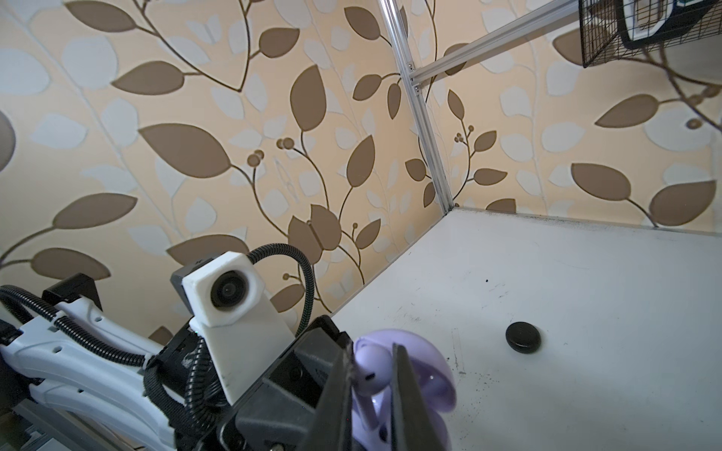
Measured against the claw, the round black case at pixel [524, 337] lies right.
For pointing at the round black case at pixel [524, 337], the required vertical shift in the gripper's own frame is down.
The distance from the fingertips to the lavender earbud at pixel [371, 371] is 0.003 m.
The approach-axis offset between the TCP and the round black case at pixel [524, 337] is 0.215 m.
